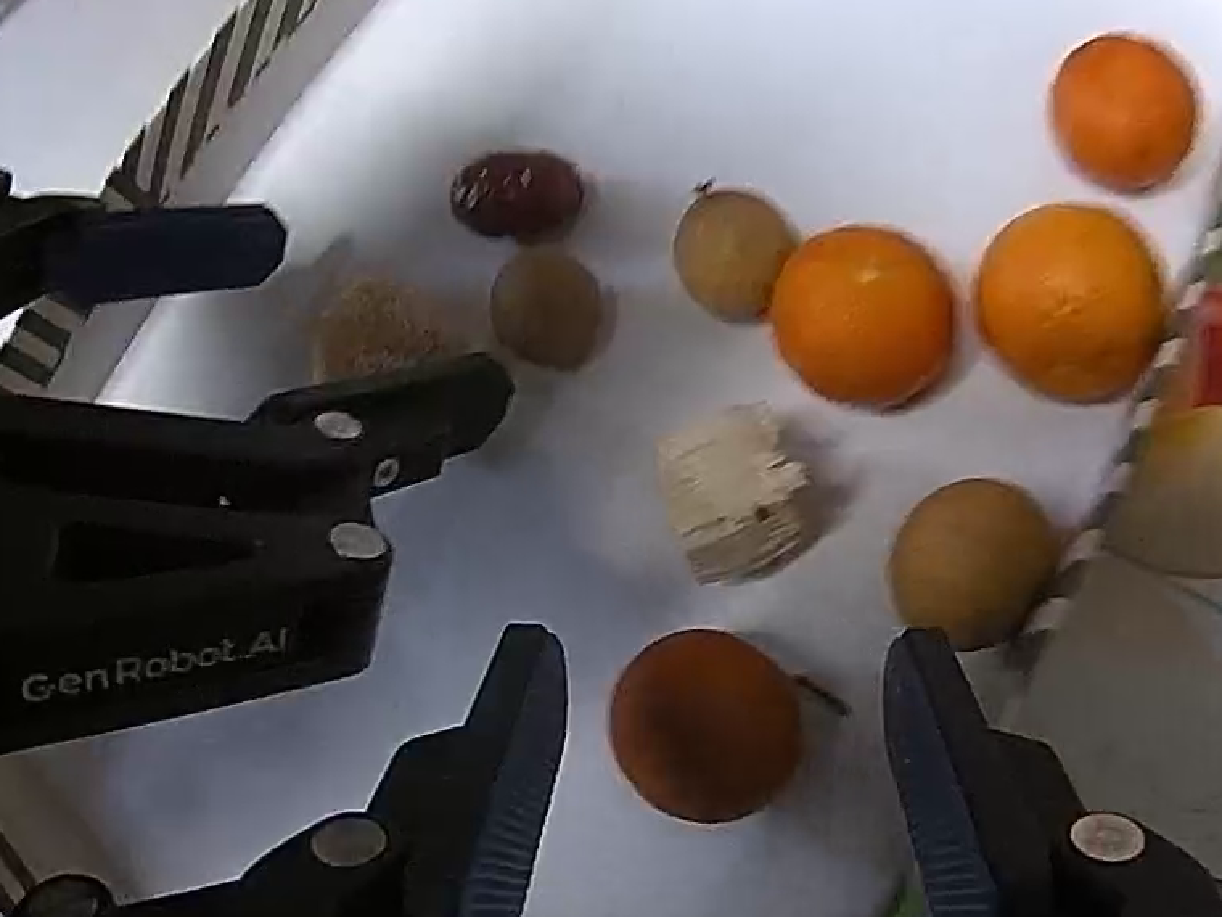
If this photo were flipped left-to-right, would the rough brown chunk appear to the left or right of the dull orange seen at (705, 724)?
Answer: right
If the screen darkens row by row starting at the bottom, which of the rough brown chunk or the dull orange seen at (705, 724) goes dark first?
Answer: the dull orange
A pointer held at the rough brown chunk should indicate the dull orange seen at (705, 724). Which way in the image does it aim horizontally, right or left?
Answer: right
